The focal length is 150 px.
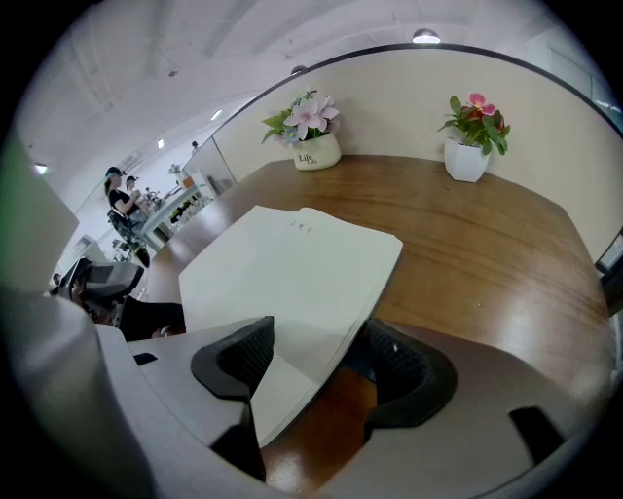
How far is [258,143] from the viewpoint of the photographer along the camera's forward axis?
0.541 metres

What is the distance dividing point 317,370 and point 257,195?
14.43 inches

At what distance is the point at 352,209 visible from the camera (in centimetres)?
20.4

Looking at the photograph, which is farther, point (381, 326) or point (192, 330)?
point (192, 330)

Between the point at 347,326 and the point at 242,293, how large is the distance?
9.5 centimetres

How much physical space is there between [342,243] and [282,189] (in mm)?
240

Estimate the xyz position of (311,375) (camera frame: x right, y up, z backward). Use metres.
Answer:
(-0.005, -0.101, -0.093)

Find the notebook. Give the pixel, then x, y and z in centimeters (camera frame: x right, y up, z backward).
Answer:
[292, 273], at (-2.2, -2.3, -12.2)

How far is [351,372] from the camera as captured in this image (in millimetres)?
84

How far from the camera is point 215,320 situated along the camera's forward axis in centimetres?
11.4

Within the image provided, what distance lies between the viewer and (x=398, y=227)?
6.29 inches

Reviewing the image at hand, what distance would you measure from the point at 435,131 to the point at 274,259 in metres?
0.403

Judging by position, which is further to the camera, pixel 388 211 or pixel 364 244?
pixel 388 211

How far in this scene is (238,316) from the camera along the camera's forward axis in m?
0.112

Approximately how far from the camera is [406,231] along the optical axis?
153mm

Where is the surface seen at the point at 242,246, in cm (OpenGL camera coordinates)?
(-11.2, 0.0, -20.2)

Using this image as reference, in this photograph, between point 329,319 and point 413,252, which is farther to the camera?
point 413,252

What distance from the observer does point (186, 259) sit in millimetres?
240
